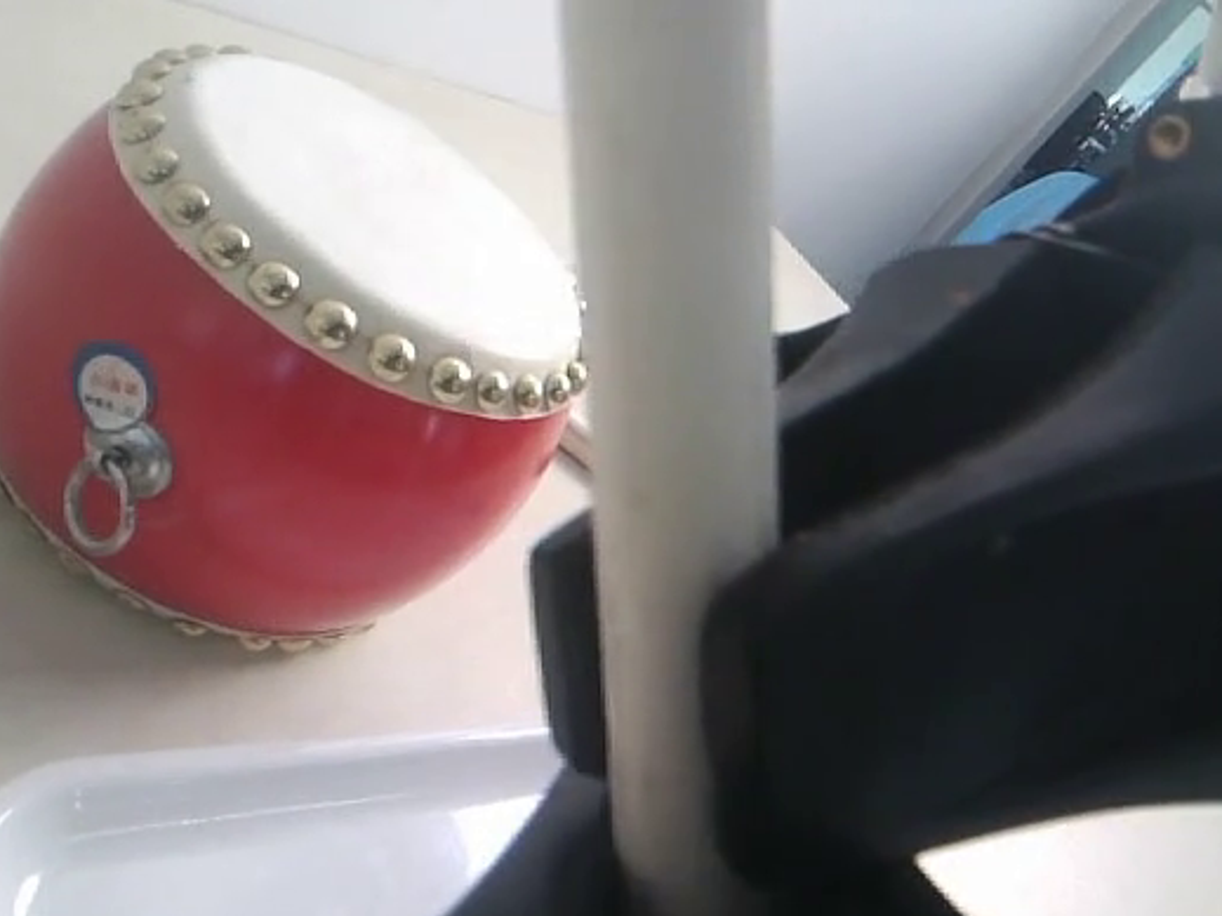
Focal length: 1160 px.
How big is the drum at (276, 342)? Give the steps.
Real span ≈ 14.2 cm
Endpoints: (85, 572), (442, 144)
Span in the image = sqrt((442 - 85)^2 + (572 - 144)^2) = 557 px
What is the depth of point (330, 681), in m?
0.31
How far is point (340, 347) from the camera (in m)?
0.24
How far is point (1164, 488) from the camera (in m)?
0.09
